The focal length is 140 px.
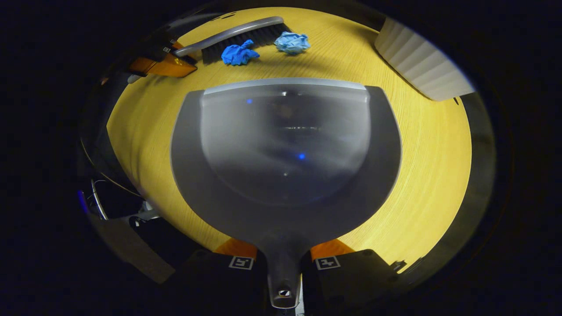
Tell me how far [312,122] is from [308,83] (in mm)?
49

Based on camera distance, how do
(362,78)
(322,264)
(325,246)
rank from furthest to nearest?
(362,78) > (325,246) > (322,264)

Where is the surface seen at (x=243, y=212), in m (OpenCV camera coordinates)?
(-0.037, 0.056, 0.123)

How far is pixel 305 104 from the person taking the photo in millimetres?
130

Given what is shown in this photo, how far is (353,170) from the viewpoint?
13.3 cm

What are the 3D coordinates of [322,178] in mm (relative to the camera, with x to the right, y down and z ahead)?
(41, 20, 136)

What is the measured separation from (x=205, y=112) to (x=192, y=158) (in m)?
0.06

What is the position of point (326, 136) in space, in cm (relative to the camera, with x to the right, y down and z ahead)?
(4.4, -2.8, 13.2)

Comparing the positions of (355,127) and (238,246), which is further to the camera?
(355,127)

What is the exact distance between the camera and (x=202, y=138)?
0.445ft

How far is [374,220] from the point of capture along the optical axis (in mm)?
129

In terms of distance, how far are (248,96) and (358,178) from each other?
0.493 feet

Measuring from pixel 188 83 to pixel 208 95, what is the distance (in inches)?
2.70

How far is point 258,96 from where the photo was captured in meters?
0.13

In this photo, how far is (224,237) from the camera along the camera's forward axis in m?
0.14

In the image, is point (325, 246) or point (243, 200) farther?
point (243, 200)

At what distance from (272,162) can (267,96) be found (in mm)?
78

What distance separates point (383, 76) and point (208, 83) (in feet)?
0.79

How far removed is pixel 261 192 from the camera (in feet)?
0.46

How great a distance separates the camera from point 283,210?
132 mm

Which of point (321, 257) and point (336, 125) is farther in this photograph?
point (336, 125)

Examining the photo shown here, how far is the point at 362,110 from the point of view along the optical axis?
129 mm

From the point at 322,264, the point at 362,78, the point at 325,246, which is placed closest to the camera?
the point at 322,264
